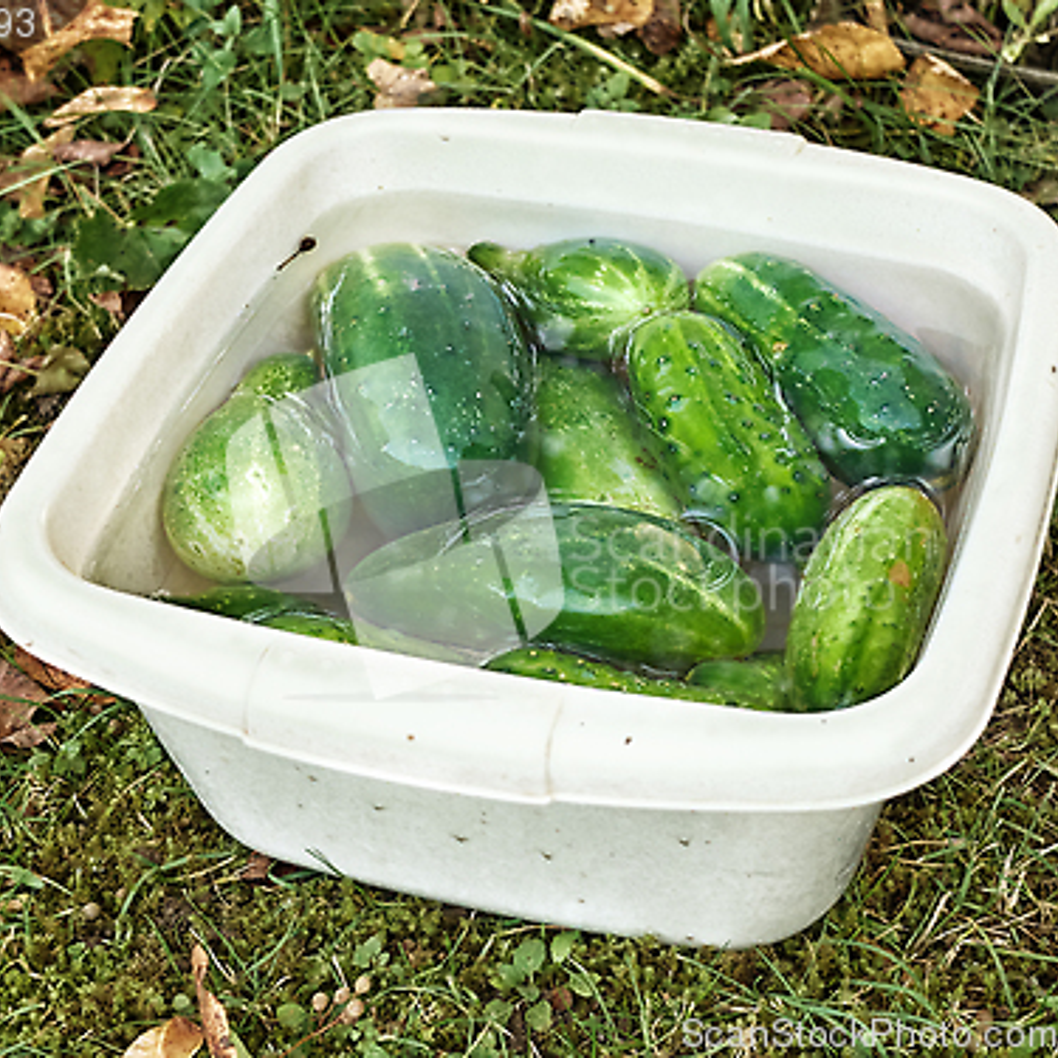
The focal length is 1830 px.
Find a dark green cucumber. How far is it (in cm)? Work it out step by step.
Location: (562, 588)
Opposite edges: (348, 576), (760, 599)
Span in pixels = sqrt((760 - 348)^2 + (599 - 576)^2) = 413 px
Actual span: about 13.8 cm
Depth = focal length * actual span / span in pixels = 1830 * 13.8 / 413 = 61.1 cm
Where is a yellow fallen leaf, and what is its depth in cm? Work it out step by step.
Location: (833, 52)
Opposite edges: (732, 60), (901, 55)
Span in pixels = sqrt((901 - 732)^2 + (60 - 55)^2) = 169 px
Actual span: about 8.2 cm
Depth = focal length * actual span / span in pixels = 1830 * 8.2 / 169 = 88.8 cm
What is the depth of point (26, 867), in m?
0.679
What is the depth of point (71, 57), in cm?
92.1
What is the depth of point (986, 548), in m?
0.552
